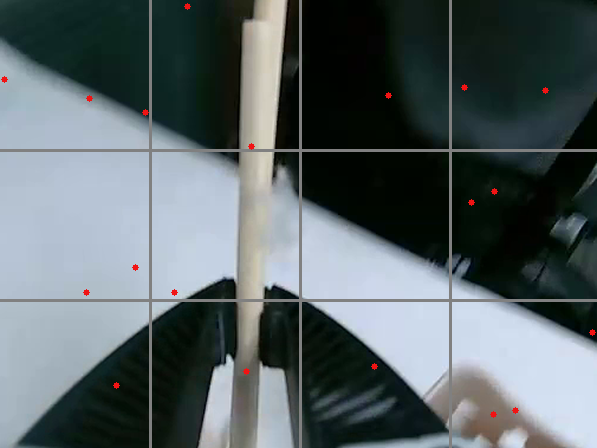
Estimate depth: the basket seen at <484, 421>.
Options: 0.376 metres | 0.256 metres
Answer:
0.256 metres
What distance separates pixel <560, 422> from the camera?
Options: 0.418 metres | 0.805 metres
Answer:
0.418 metres
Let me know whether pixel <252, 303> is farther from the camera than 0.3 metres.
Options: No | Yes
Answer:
No
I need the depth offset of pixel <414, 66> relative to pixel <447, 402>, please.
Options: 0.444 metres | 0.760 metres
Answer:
0.444 metres
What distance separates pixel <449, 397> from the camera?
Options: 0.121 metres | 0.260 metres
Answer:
0.260 metres
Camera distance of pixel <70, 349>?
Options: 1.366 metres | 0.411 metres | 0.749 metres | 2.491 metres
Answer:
0.411 metres
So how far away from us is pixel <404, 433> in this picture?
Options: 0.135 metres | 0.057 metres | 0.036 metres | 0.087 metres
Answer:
0.087 metres
